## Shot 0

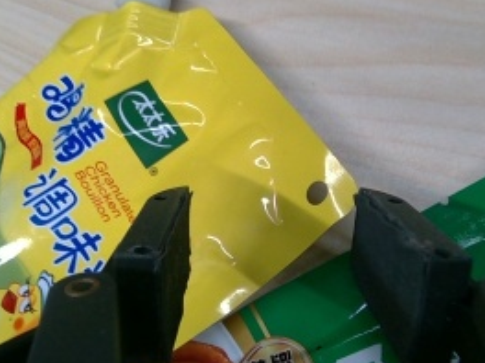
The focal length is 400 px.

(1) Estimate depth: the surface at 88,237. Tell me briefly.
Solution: 13.9 cm or so.
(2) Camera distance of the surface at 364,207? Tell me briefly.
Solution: The depth is 9.1 cm.
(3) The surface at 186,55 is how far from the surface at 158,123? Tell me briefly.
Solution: I get 3.0 cm.
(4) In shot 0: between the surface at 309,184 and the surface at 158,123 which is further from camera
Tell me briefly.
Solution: I'd go with the surface at 158,123.
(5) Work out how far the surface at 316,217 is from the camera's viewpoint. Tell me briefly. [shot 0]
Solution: Depth: 12.2 cm.
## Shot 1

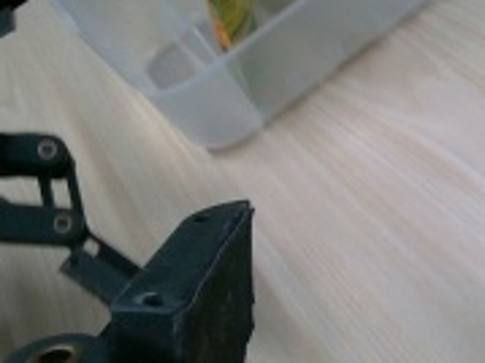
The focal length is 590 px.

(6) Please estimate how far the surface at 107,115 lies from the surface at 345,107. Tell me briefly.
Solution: Best guess: 16.0 cm.
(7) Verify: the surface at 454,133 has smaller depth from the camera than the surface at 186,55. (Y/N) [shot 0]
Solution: Y
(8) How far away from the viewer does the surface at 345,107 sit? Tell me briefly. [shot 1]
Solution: It's about 28.5 cm away.
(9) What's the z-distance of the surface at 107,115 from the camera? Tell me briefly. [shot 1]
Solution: The camera is 37.8 cm from the surface at 107,115.
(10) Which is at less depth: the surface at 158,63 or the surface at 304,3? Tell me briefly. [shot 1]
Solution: The surface at 304,3 is closer to the camera.
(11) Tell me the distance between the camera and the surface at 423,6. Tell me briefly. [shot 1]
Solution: Its depth is about 30.5 cm.
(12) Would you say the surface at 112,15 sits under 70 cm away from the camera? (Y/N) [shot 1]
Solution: Y
